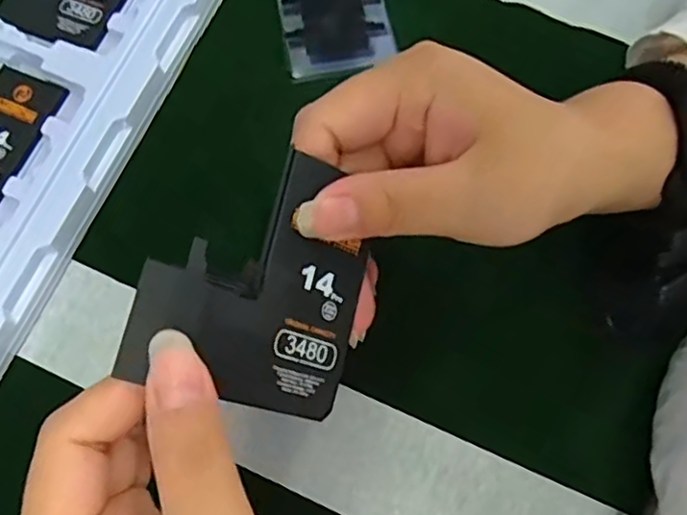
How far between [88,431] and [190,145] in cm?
21.1

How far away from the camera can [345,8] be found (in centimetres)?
35.8

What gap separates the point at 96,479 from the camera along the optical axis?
156 mm

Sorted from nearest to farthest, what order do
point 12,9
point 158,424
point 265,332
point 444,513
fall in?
point 158,424 → point 265,332 → point 444,513 → point 12,9

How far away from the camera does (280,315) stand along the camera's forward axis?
19.1cm

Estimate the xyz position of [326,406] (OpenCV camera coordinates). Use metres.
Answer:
(-0.006, 0.048, 0.200)

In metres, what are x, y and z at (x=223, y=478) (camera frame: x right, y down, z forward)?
(-0.029, 0.054, 0.150)

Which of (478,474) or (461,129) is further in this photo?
(478,474)

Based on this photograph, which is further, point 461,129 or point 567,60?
point 567,60

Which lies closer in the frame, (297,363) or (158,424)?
(158,424)

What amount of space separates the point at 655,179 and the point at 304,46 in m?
0.18

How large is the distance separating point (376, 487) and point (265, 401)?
0.11 meters

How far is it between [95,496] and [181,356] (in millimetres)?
42

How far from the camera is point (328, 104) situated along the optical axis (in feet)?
0.68

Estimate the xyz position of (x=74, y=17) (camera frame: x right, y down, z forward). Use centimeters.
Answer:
(-14.0, -12.3, 33.2)

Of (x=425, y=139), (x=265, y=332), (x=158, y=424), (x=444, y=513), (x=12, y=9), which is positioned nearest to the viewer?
(x=158, y=424)

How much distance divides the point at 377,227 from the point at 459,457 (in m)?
0.13

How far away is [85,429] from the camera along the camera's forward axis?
0.16 metres

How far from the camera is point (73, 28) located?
330 mm

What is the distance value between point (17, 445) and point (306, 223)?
336 mm

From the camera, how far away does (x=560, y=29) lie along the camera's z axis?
36.6 cm

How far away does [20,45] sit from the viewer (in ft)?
1.05

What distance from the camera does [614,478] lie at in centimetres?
28.2
